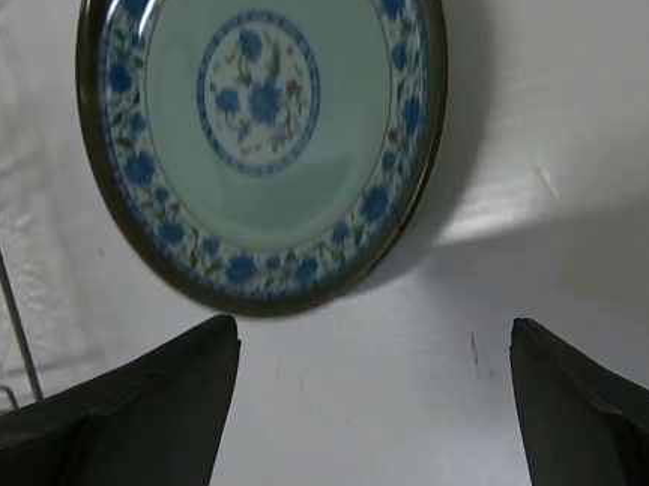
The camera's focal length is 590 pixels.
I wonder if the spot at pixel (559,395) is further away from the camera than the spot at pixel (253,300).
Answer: No.
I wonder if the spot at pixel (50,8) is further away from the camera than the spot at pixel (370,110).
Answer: Yes.
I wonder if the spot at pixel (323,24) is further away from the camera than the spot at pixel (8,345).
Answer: No.
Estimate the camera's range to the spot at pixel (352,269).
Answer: The spot at pixel (352,269) sits 178mm from the camera.
